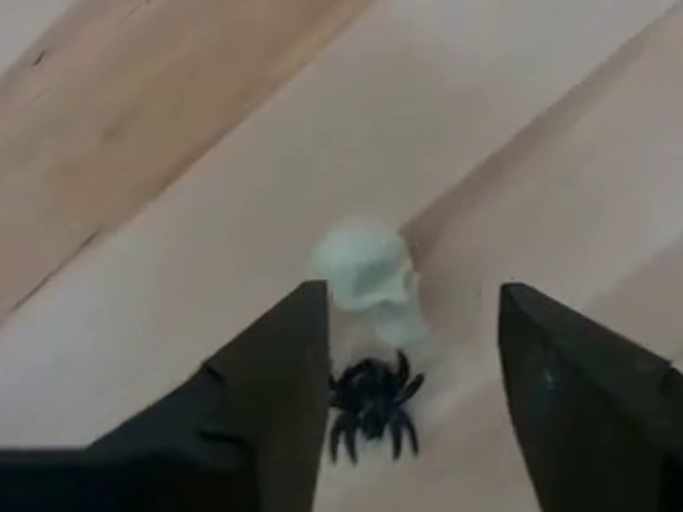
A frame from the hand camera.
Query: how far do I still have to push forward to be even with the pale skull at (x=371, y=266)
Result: Still 4.1 cm.
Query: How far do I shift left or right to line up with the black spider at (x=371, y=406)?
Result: From here, 0.6 cm left.
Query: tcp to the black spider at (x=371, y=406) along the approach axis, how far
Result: 4.4 cm in the pointing direction.
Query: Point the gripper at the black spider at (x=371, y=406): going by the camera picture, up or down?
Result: That's a move down.
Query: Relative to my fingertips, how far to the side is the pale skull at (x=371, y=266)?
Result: I'd say 0.7 cm left.
